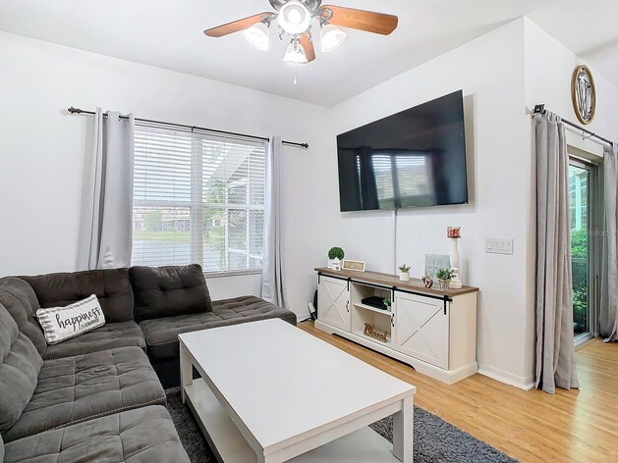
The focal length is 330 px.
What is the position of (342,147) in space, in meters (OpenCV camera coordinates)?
(0.40, -1.01, 4.03)

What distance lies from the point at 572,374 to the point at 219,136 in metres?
3.73

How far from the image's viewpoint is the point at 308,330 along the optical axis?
389 cm

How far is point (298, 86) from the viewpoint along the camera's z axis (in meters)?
3.72

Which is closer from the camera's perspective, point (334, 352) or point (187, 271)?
point (334, 352)

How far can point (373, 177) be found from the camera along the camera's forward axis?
3599mm

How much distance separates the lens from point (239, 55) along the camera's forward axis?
303 cm

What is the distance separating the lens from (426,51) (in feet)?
9.79

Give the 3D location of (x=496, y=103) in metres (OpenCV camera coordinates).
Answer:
(1.49, -1.02, 2.65)

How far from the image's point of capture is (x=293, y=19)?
1.73 meters

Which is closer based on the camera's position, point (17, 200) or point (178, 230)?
point (17, 200)

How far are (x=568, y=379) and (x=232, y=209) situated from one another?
330 centimetres

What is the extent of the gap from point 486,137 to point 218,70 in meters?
2.57

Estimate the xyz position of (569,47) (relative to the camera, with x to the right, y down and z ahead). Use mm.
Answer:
(2291, -1621, 2953)

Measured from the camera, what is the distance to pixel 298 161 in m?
4.14

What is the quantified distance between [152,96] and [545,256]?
3684 mm

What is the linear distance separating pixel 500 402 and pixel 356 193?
7.83ft

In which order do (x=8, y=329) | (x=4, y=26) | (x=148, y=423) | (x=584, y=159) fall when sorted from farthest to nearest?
(x=584, y=159), (x=4, y=26), (x=8, y=329), (x=148, y=423)

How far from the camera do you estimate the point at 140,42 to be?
2.82 meters

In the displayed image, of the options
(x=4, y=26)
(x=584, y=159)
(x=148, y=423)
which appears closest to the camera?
(x=148, y=423)

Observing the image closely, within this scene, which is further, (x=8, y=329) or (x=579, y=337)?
(x=579, y=337)

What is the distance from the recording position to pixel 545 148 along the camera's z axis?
246 centimetres

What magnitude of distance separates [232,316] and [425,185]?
2.08 m
